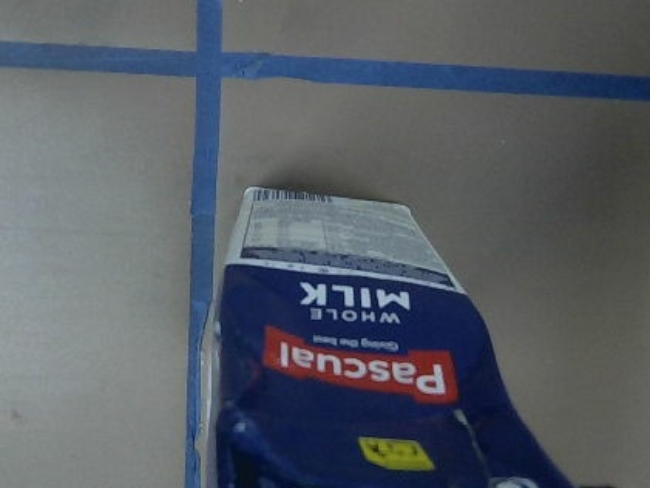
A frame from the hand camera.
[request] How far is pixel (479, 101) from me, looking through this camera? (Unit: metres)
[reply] Roughly 0.299 m from the viewpoint.
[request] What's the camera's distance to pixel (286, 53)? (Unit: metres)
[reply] Depth: 0.289 m.
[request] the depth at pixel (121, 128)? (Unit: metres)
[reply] 0.292 m, roughly.
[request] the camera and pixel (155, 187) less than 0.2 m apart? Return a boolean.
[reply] false
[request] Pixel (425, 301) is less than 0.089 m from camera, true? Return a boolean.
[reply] false
